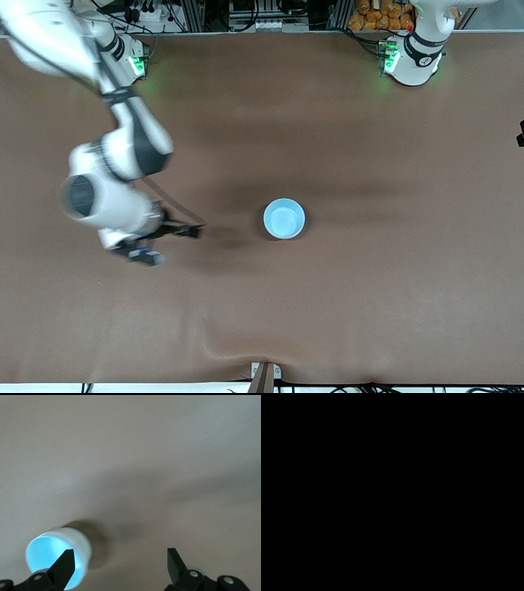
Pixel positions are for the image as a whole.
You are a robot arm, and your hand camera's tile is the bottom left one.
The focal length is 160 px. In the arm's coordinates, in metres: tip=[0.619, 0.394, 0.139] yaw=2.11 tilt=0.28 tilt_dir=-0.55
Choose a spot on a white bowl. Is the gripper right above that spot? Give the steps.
White bowl: pixel (85, 547)
Where the gripper would land: (143, 508)
Gap right in the image ≈ -0.112 m
Gap up in the image ≈ -0.080 m
Image right, in the arm's axes = (cos(yaw), sin(yaw)) = (cos(2.11), sin(2.11)) = (-0.513, 0.858)
Image up, in the arm's axes = (-sin(yaw), cos(yaw)) = (-0.858, -0.513)
Move = gap right × image right + gap up × image up = -0.112 × (-0.513, 0.858) + (-0.080) × (-0.858, -0.513) = (0.126, -0.055) m
Target = tip + move = (0.619, 0.394) + (0.126, -0.055) = (0.745, 0.339) m
Length of the move = √(0.126² + (-0.055)²) = 0.137 m
Lined up (within 0.02 m)? 0.137 ≥ 0.02, so no
